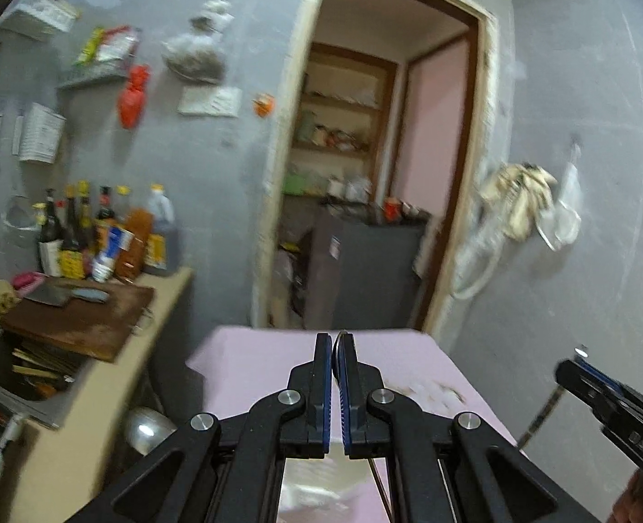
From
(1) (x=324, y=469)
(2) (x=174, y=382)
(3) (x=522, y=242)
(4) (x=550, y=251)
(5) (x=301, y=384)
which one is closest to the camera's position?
(5) (x=301, y=384)

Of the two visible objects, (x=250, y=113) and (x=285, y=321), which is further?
(x=285, y=321)

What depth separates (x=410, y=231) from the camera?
52.96 inches

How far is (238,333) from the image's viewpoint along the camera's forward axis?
51.5 cm

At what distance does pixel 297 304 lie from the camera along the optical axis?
1.94 m

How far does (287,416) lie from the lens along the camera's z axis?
0.07 meters

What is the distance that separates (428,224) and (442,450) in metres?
1.42

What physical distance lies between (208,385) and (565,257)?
0.98 metres

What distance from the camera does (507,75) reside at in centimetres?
74.5

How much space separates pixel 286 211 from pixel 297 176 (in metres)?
0.29

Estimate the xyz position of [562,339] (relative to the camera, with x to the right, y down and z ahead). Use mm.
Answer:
(720, 227, 582)

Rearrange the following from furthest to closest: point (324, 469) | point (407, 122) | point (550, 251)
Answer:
point (407, 122) → point (550, 251) → point (324, 469)

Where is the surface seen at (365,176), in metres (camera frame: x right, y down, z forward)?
(0.341, -0.672, 2.129)

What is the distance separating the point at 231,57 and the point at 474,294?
1213 mm

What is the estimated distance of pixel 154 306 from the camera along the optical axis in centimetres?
55.4

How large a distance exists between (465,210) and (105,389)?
1155 mm

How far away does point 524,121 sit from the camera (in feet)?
2.44

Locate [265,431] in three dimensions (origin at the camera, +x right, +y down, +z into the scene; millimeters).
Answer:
(-15, 43, 60)

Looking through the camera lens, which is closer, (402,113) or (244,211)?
(244,211)

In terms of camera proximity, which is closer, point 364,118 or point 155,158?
point 155,158

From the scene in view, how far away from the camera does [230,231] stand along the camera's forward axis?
80.2 centimetres

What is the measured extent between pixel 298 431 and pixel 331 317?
1351 millimetres

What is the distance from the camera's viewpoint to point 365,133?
2071mm
